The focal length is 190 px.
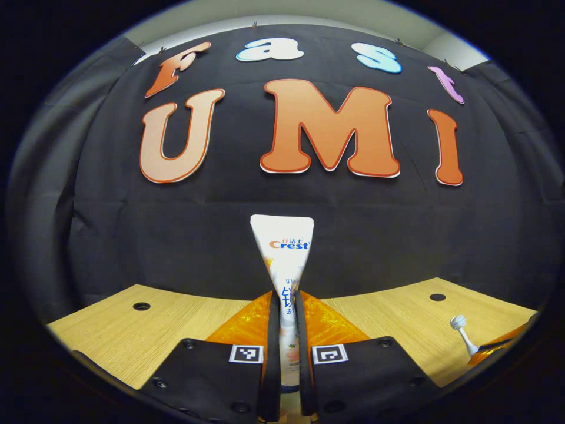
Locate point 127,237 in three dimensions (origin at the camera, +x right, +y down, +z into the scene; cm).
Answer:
(-54.3, 9.6, 48.7)

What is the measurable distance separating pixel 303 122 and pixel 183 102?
15.90 inches

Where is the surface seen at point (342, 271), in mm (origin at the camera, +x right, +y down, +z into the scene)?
(176, 198, 511)

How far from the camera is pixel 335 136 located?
0.471 m

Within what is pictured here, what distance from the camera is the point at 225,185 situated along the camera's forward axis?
1.582ft

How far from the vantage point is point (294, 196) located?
48.9 centimetres

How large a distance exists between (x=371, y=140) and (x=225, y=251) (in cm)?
55.8

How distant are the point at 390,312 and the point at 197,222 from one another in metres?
0.614

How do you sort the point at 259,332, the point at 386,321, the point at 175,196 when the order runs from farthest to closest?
the point at 175,196
the point at 386,321
the point at 259,332

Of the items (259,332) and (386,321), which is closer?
(259,332)

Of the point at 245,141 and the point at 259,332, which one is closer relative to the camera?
the point at 259,332

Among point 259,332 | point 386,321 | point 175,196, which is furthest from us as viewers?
point 175,196

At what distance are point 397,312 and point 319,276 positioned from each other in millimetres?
267

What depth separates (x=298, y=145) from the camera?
47.2 cm

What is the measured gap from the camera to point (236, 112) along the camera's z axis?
18.14 inches

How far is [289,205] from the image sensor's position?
49.1cm

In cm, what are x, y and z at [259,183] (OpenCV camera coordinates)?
(-6.1, -8.5, 48.4)

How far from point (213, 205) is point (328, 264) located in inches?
14.67

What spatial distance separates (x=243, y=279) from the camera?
0.507 metres

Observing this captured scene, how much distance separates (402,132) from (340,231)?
0.431 m

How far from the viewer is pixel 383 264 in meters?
0.516

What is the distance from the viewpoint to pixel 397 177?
0.490 metres
